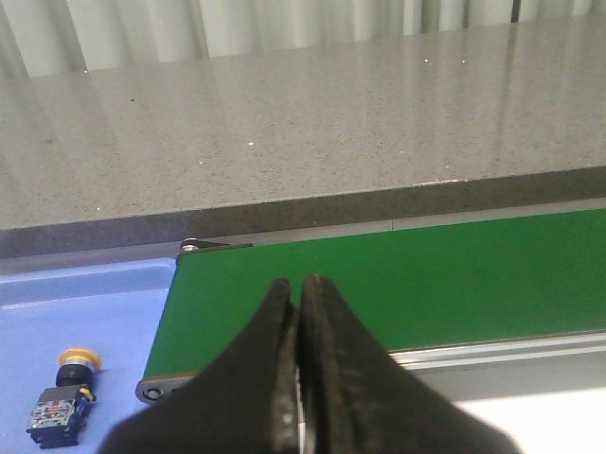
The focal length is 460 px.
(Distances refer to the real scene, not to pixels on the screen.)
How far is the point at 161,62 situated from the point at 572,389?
1.009 m

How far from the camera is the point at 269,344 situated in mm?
80

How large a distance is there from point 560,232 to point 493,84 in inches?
14.13

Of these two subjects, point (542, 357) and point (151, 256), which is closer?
point (542, 357)

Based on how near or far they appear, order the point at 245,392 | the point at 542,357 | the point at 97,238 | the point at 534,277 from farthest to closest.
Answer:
the point at 97,238 → the point at 534,277 → the point at 542,357 → the point at 245,392

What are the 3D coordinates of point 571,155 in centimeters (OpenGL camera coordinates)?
(29.3, 5.5, -51.3)

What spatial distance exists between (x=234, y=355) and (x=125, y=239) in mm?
490

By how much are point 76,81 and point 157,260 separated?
0.659m

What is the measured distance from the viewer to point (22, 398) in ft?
1.443

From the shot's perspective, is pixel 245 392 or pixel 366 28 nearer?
pixel 245 392

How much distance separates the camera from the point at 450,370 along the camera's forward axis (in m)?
0.362

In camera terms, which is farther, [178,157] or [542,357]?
[178,157]

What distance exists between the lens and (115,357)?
1.533 feet

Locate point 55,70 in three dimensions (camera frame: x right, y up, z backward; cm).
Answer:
(-57.3, 31.3, -108.1)

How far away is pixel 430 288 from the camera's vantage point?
0.401 m

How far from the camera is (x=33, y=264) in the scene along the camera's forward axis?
54.2 centimetres

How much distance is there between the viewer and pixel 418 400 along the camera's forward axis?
0.065 meters

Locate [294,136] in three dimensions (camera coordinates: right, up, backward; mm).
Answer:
(-14, 96, -643)

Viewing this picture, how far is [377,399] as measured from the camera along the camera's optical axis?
6.4cm

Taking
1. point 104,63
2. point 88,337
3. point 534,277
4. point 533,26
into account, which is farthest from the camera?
point 104,63

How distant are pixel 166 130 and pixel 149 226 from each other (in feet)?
0.791

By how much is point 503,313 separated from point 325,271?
6.04 inches

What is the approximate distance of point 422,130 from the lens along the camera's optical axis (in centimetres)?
61.0
